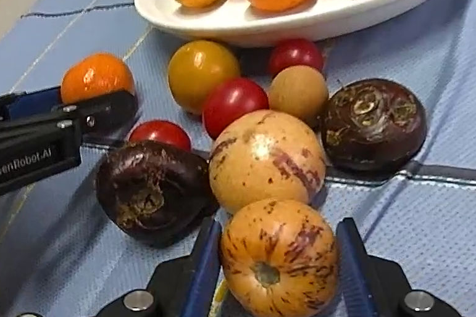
So the gripper opens to 7.9 cm. Is the dark brown fruit at (x=373, y=126) narrow enough for it?
Answer: Yep.
vertically in the picture, does the plate at (x=332, y=12) go down or up to reach the dark brown fruit at (x=373, y=126)?
Answer: Down.
